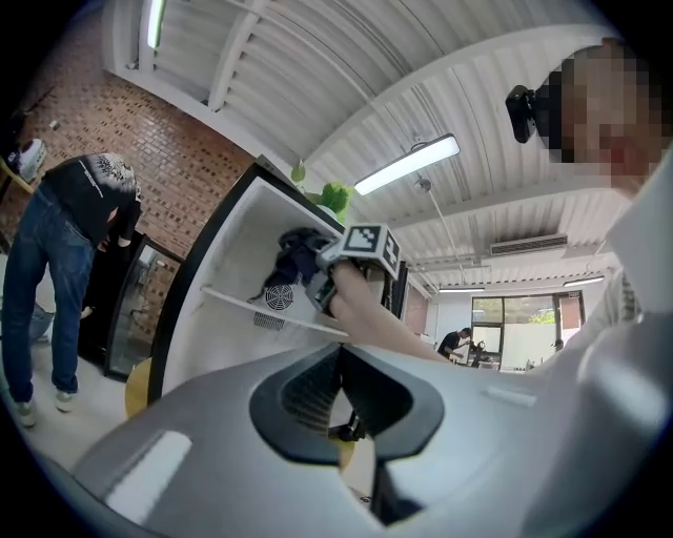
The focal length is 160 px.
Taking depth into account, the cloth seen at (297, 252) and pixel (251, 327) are 251 mm apart.
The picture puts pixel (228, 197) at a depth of 199 mm.
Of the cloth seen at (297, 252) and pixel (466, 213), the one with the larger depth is pixel (466, 213).
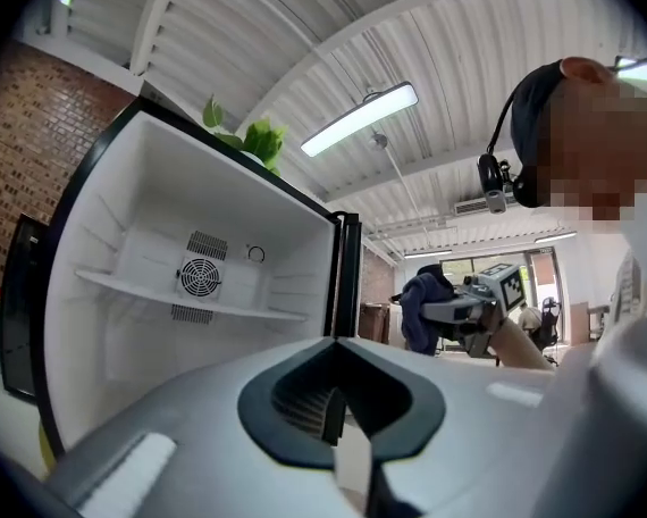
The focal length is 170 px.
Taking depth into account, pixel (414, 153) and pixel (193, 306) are 2487 mm apart.
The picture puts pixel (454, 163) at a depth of 1580 mm.
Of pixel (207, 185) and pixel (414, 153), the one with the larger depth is pixel (414, 153).
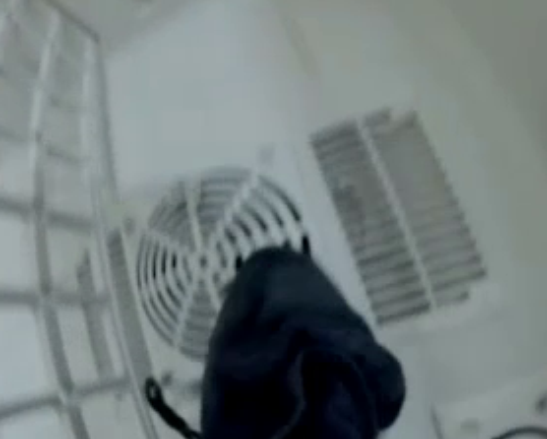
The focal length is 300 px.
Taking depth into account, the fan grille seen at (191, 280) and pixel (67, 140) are 146 mm apart.
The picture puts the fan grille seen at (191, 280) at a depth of 108 mm.
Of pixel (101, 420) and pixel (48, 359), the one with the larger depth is pixel (48, 359).
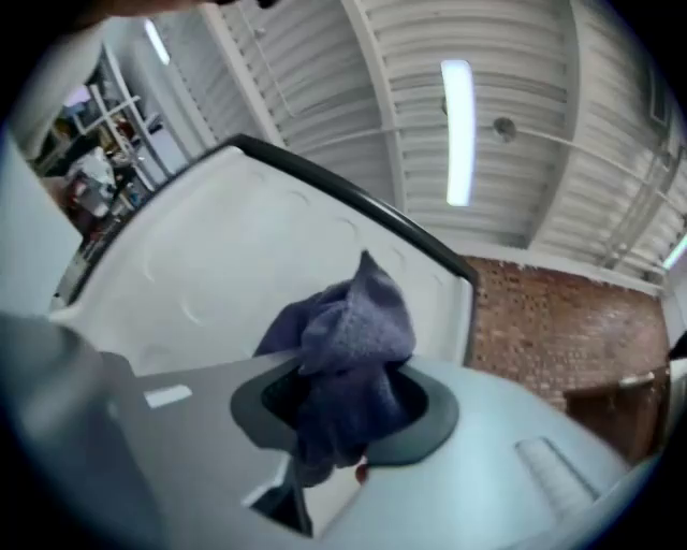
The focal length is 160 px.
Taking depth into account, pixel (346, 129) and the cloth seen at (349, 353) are 2060 mm apart.
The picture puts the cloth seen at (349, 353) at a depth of 74 mm.
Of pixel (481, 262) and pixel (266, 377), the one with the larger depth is pixel (481, 262).
